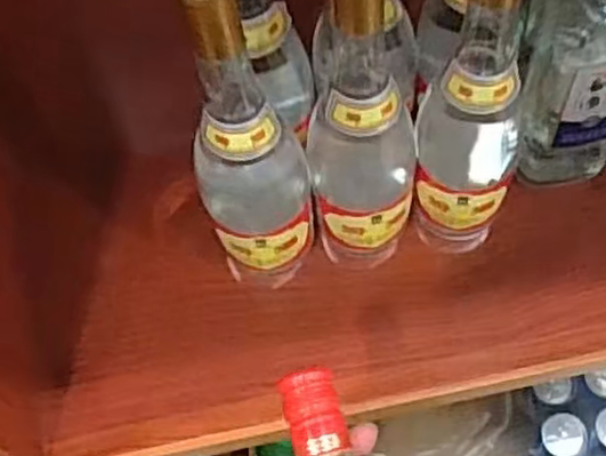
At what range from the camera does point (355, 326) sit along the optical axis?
0.592 m

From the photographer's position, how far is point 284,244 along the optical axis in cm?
57.0

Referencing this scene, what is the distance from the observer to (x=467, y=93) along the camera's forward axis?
1.600 feet

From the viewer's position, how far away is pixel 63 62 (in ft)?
1.979

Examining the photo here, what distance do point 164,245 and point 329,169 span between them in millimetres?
146

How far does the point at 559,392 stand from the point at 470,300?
15.79 inches

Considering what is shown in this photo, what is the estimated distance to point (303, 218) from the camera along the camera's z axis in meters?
0.562

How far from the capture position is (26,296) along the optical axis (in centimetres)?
58.8

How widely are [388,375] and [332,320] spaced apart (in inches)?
2.31

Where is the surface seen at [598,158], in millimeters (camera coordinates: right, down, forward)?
(234, -54, 627)

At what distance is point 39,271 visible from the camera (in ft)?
1.965

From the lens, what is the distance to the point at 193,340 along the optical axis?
60.3 centimetres

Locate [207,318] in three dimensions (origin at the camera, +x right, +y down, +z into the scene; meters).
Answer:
(-0.071, 0.070, 0.609)

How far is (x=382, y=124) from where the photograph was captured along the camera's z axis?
490 millimetres

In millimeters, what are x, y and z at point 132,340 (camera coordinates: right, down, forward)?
(-125, 85, 604)
